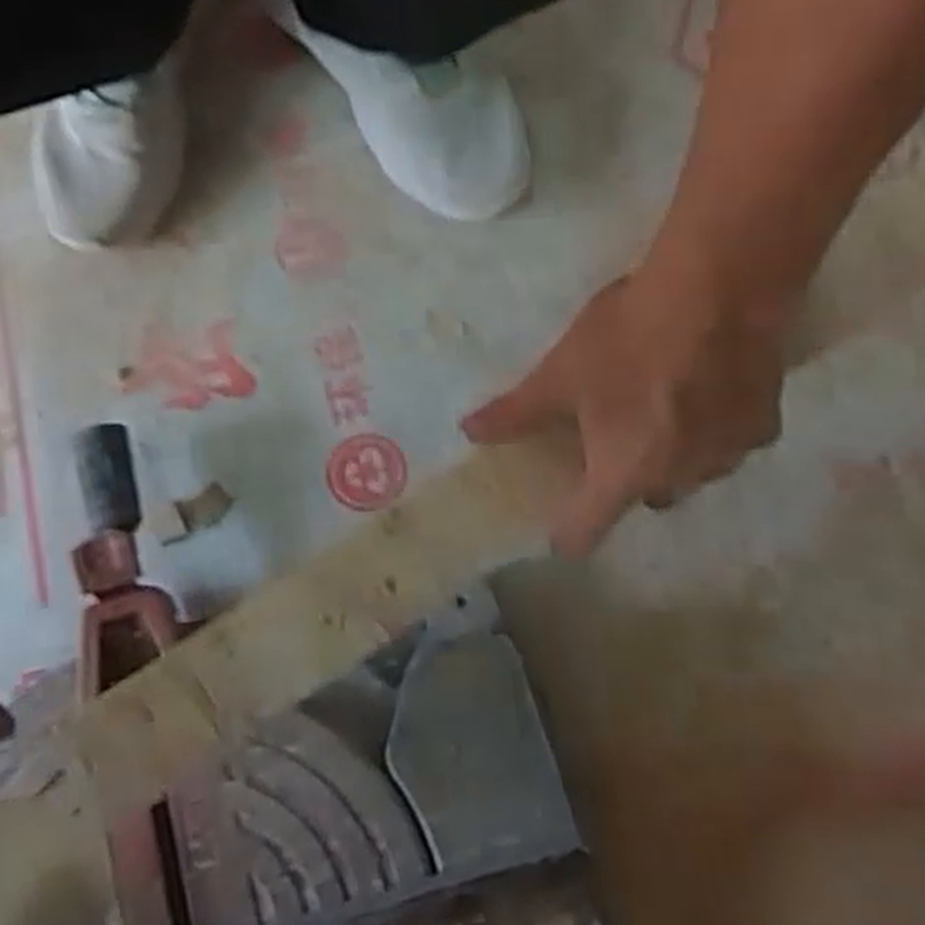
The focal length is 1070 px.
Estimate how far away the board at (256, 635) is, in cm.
48.3
